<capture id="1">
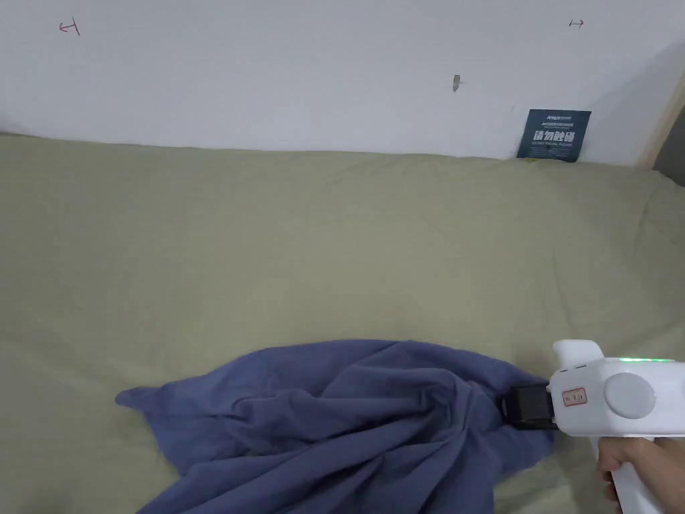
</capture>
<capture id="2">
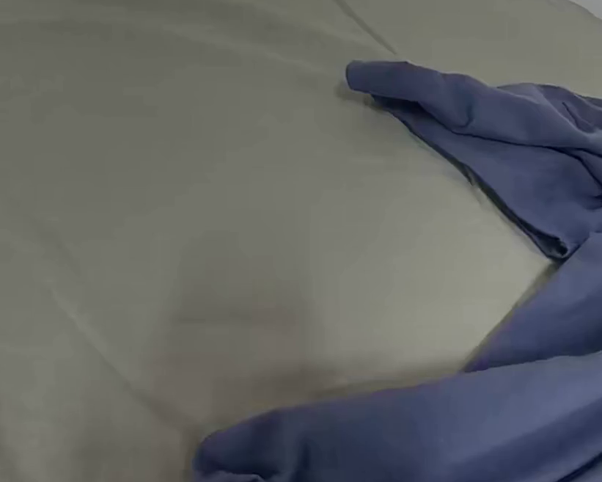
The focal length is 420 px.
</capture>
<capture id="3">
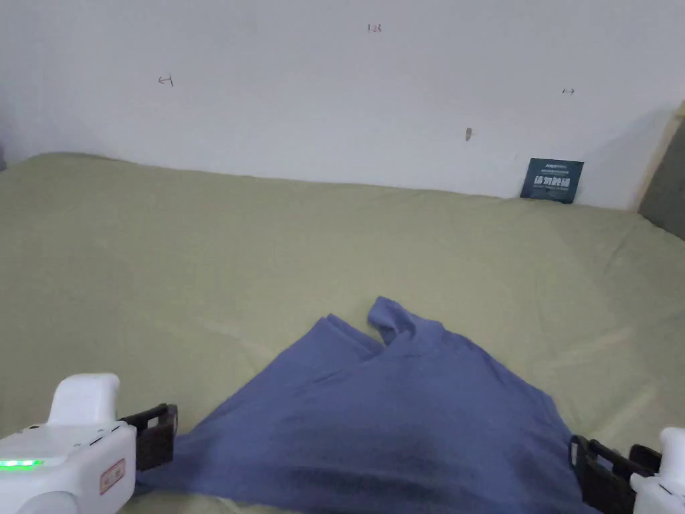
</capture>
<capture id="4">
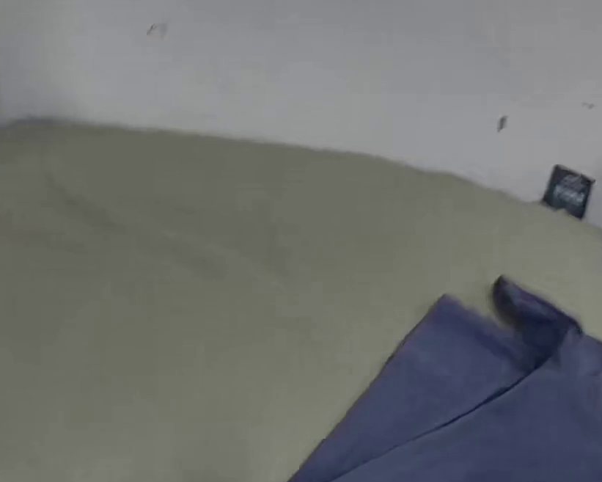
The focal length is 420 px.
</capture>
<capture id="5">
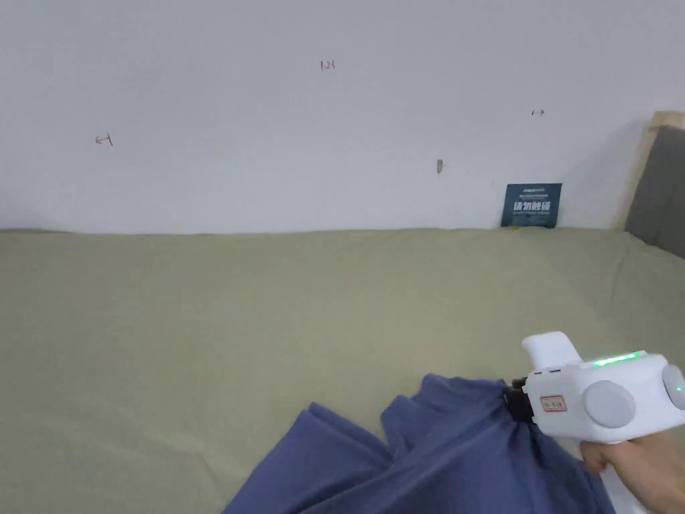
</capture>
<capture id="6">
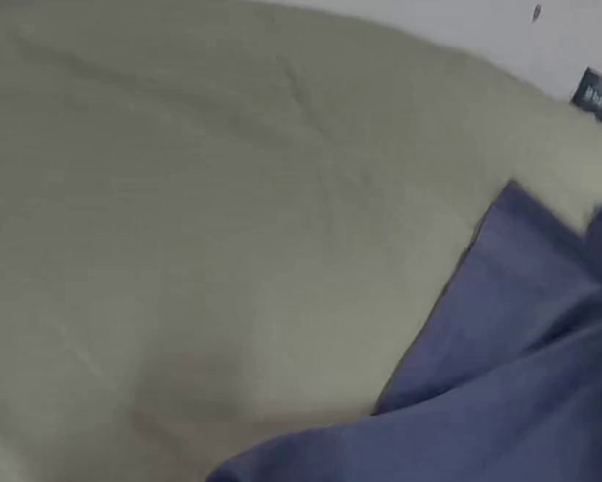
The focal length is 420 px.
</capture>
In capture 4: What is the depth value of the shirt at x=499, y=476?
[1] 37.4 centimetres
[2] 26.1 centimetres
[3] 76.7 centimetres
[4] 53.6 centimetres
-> [2] 26.1 centimetres
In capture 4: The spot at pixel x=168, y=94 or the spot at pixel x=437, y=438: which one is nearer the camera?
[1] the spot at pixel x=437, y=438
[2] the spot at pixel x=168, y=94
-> [1] the spot at pixel x=437, y=438
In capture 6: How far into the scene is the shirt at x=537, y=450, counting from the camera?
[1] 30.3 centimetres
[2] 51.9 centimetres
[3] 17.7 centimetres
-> [3] 17.7 centimetres
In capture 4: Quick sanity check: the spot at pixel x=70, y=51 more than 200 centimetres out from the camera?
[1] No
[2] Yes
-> [1] No
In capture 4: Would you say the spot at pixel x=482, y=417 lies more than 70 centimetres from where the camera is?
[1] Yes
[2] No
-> [2] No
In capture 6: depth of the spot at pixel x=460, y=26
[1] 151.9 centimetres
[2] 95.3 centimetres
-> [2] 95.3 centimetres
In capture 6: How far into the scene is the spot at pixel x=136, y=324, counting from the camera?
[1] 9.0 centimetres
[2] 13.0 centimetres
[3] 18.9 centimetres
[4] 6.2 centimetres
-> [3] 18.9 centimetres
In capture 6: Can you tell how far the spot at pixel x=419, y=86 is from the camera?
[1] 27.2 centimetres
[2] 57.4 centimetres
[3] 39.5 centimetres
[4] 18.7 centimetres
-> [2] 57.4 centimetres
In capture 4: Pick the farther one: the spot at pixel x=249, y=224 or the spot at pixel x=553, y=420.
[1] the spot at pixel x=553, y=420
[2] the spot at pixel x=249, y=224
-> [2] the spot at pixel x=249, y=224
